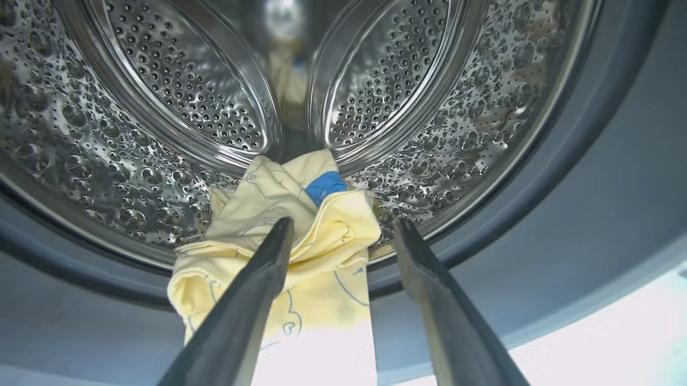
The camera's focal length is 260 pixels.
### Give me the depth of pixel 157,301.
About 19.4 cm.

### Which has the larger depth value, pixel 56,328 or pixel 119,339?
Pixel 119,339.

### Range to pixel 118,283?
About 18.1 cm.

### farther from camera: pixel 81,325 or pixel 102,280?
Pixel 102,280.

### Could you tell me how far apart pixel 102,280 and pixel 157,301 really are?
About 3.9 cm.

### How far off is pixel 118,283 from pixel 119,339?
About 4.0 cm.

